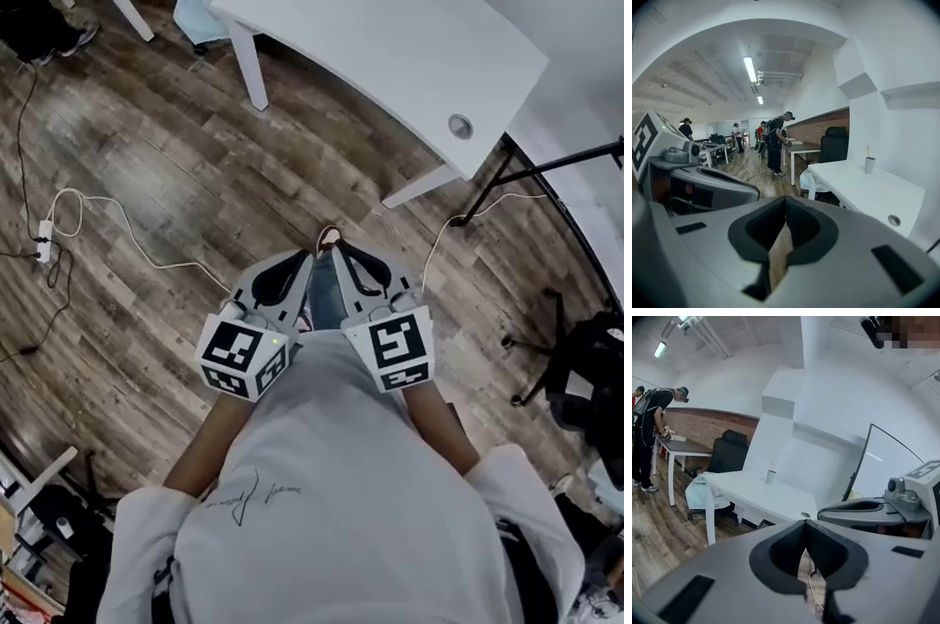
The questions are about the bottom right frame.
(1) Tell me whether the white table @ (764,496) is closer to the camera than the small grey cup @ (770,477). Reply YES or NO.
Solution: YES
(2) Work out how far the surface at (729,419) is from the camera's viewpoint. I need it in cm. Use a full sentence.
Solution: The surface at (729,419) is at a depth of 147.1cm.
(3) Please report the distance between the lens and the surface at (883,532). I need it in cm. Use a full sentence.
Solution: Measured from the camera, the surface at (883,532) is 5.7cm away.
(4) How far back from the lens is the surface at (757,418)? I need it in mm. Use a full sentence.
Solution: The z-distance from the camera to the surface at (757,418) is 1278mm.
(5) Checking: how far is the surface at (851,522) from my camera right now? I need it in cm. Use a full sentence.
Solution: The z-distance from the camera to the surface at (851,522) is 7.9cm.
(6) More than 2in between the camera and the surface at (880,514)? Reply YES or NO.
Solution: YES
